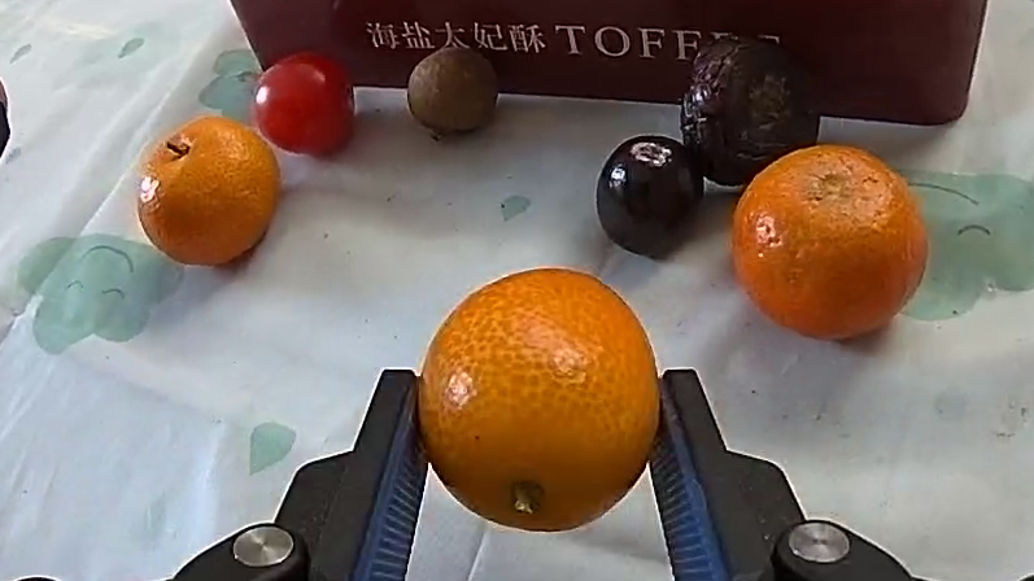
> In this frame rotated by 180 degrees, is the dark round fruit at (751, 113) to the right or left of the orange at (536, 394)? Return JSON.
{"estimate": "left"}
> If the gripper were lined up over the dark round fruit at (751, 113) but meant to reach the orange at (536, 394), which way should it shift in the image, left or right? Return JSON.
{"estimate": "left"}
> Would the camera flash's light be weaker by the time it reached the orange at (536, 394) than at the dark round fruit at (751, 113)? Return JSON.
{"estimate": "no"}
